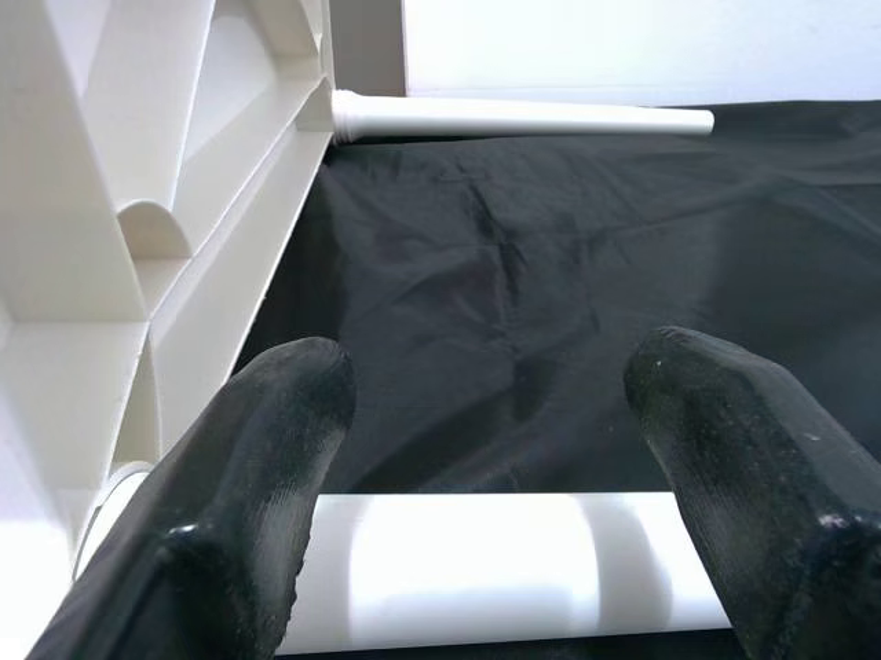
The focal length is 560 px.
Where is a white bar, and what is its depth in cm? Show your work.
Location: (359, 116)
Edge pixels: (333, 116), (712, 116)
Size in pixels = 712 - 333 = 379 px
True size ≈ 35.7 cm
Depth = focal length × true size / size in pixels = 560 × 35.7 / 379 = 52.7 cm
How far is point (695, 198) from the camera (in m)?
0.405
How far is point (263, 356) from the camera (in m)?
0.085
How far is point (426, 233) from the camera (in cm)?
36.2
